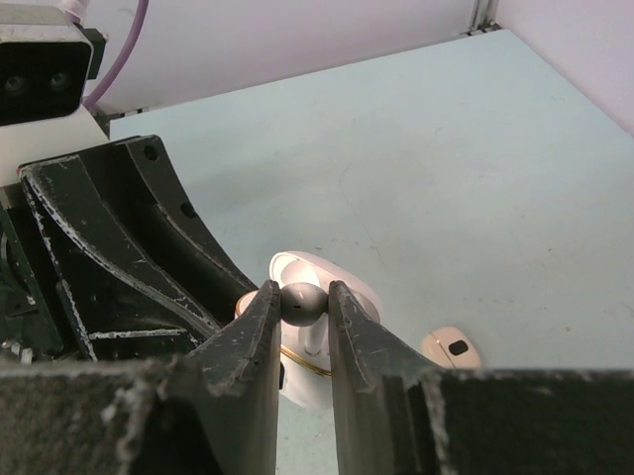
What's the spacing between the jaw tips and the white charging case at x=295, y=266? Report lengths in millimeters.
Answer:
24
